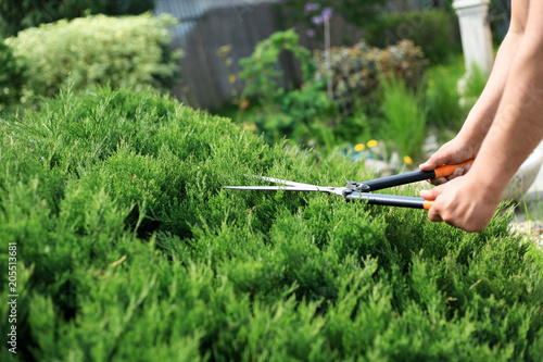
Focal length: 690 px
> how far away is the hedge shears @ (364,188) from the camera in this shot
4.6 feet
> Need the hedge shears @ (364,188)'s length.
1.7 feet
